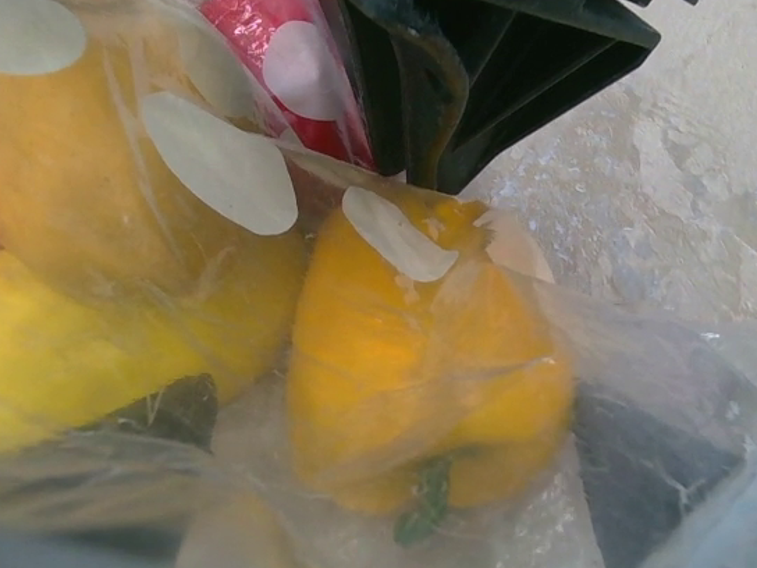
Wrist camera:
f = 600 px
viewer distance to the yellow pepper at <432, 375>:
4.5 inches
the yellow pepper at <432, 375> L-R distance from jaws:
right: 0.4 inches
